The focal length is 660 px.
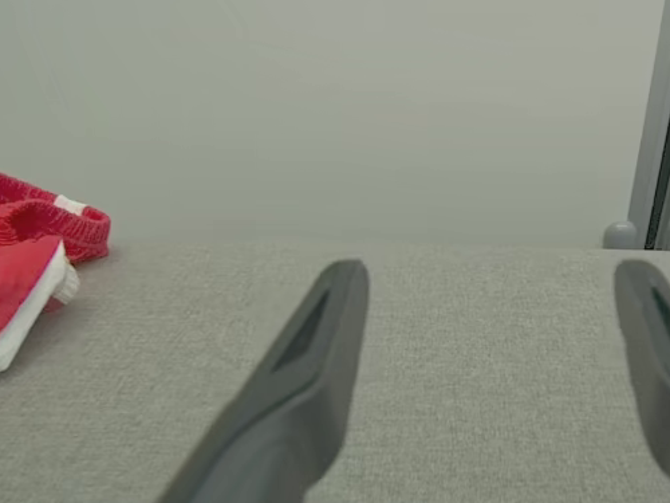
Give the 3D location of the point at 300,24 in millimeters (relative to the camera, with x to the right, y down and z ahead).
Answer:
(-33, -227, 684)

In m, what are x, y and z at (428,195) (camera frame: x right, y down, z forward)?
(0.104, -0.064, 0.748)

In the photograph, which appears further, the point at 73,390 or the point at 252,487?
the point at 73,390

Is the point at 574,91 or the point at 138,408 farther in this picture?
the point at 574,91

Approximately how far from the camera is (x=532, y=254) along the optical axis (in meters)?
0.428

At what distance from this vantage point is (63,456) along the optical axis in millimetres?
293

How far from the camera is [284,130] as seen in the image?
2.421 ft

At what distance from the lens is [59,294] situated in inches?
15.03

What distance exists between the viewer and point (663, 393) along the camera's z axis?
2.82 inches

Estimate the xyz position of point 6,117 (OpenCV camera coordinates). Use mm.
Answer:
(-329, -139, 773)

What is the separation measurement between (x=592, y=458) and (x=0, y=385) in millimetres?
264

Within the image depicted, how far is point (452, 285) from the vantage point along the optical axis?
15.42 inches

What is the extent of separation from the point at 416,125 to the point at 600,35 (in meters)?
0.218

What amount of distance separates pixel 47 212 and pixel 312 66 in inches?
13.57

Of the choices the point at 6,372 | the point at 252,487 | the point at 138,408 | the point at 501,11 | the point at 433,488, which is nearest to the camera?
the point at 252,487

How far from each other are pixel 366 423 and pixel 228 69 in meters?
0.514

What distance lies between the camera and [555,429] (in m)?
0.268

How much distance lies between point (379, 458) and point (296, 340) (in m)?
0.188

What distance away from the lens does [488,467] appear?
0.839 ft

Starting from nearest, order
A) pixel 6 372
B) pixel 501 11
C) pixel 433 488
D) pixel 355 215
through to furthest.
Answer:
pixel 433 488
pixel 6 372
pixel 501 11
pixel 355 215

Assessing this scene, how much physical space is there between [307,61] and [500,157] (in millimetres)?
227

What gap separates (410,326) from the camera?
351mm

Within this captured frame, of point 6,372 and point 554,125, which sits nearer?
point 6,372
